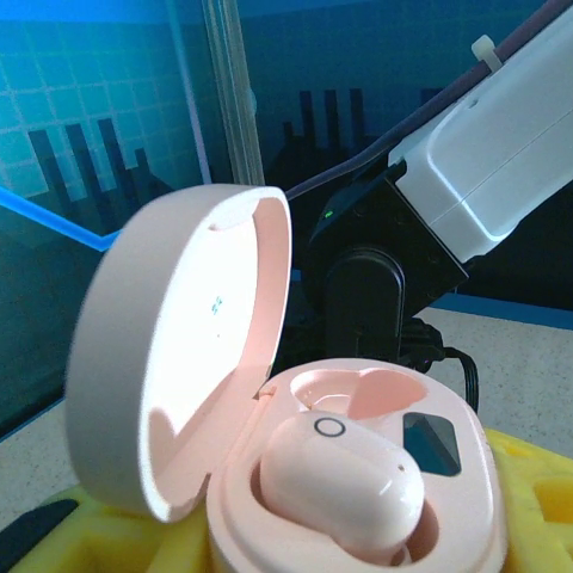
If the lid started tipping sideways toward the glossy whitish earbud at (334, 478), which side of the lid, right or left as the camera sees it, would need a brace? right
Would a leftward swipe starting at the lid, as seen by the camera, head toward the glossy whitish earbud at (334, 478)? no
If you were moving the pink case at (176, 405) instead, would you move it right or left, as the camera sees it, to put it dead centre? right
